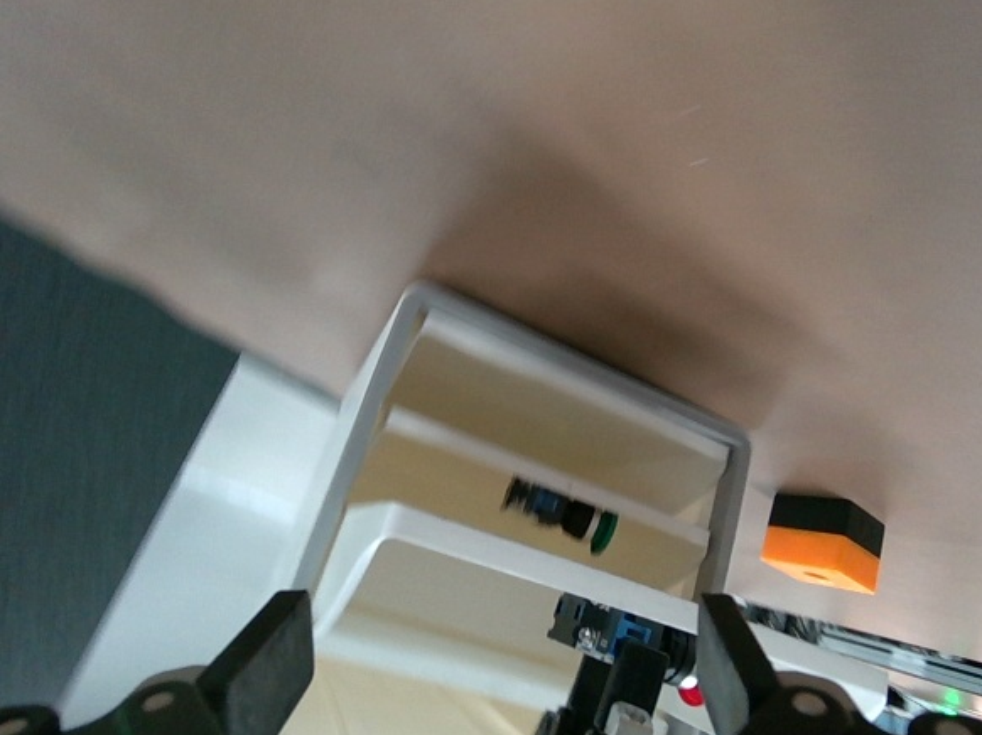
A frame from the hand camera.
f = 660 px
Give me the fingertip distance to the metal bolt located at (950, 732). Measure in millimeters. 99 millimeters
